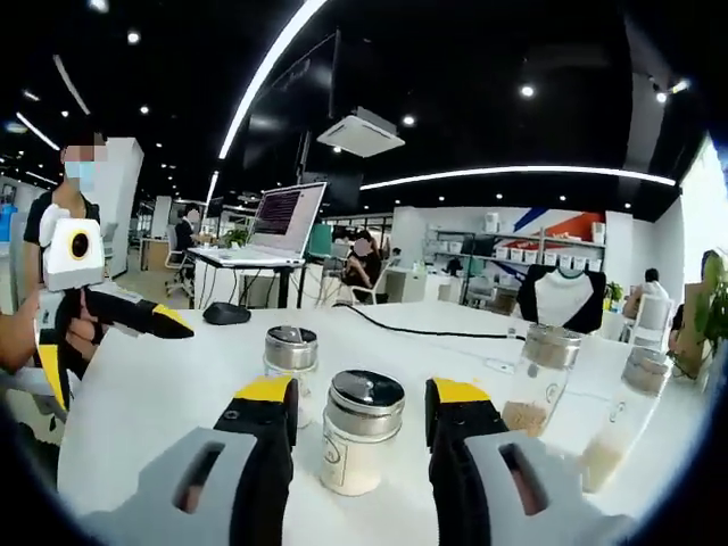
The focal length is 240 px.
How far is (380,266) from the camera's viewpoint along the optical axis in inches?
100.62

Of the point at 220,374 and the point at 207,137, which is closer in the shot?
the point at 220,374

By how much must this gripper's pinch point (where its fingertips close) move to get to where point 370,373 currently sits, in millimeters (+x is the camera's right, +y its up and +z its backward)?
(-6, -7, -12)

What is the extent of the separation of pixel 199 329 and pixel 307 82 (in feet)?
2.304

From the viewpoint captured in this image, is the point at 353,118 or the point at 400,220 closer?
the point at 353,118

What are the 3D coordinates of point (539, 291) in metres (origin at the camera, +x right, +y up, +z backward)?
(0.818, -0.086, -0.884)

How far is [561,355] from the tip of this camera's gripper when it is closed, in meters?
0.141

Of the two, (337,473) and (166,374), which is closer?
(337,473)

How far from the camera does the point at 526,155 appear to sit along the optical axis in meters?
2.873

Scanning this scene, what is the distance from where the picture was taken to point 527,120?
2.081 metres

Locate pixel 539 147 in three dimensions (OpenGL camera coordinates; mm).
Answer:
(2692, 1907, -2514)

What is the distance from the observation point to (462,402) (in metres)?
0.079

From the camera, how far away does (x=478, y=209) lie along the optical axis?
4.939m

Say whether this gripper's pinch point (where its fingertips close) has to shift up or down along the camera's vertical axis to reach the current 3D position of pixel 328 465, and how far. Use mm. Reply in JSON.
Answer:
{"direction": "down", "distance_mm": 62}

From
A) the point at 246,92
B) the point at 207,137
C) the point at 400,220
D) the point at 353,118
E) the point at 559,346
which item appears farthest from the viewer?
the point at 400,220

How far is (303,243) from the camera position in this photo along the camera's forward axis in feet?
2.136

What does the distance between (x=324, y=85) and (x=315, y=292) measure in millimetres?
1912

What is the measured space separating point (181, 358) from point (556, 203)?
568.3 cm

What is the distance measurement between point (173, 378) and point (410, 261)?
557.8cm

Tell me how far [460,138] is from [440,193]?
2.342m

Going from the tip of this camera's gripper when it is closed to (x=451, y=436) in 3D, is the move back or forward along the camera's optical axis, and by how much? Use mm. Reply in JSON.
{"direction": "back", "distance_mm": 68}

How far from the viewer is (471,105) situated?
7.341 ft

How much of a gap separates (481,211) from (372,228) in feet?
8.851

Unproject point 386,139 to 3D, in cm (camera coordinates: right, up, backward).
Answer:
(32.4, 178.6, -284.6)

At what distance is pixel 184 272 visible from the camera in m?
3.035

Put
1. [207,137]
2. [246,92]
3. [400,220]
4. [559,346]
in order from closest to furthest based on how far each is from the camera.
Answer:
[559,346] → [246,92] → [207,137] → [400,220]

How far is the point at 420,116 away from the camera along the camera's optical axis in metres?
2.778
